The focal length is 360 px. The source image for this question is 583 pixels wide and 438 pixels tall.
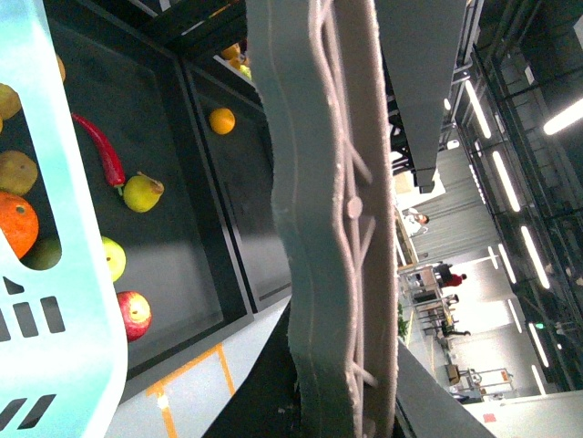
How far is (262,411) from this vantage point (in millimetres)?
60

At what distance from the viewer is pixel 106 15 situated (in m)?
0.73

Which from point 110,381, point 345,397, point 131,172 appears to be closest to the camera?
point 345,397

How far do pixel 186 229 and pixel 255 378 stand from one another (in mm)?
834

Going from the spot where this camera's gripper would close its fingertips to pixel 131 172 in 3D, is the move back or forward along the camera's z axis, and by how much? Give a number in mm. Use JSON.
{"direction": "forward", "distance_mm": 651}

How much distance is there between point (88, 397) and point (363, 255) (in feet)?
0.66

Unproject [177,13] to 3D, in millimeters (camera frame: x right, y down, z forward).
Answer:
(-276, -509, 877)

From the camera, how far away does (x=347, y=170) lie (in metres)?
0.07

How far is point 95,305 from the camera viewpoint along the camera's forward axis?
0.21m

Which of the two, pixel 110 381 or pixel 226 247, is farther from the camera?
pixel 226 247

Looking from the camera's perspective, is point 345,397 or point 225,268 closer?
point 345,397

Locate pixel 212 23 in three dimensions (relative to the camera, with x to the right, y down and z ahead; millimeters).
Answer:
(-207, -527, 956)

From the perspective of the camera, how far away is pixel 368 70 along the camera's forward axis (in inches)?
2.65

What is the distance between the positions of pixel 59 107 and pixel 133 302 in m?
0.45

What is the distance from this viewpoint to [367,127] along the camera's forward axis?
0.225ft

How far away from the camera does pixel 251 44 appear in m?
0.07

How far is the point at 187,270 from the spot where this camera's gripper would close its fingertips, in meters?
0.77

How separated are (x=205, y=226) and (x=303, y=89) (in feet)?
2.86

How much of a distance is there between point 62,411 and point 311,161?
213mm

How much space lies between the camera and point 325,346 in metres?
0.06

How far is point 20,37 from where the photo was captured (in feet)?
0.62

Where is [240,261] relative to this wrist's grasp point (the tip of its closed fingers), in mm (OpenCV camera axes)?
(-137, 79, 833)

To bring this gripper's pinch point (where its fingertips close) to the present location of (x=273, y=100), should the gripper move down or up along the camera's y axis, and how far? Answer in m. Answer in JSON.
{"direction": "up", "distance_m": 0.044}

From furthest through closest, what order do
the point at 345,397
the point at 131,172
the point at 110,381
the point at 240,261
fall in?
the point at 240,261
the point at 131,172
the point at 110,381
the point at 345,397

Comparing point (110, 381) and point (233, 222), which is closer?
point (110, 381)

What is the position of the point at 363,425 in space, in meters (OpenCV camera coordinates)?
(0.014, 0.038, 0.068)

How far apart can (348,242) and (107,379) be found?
202mm
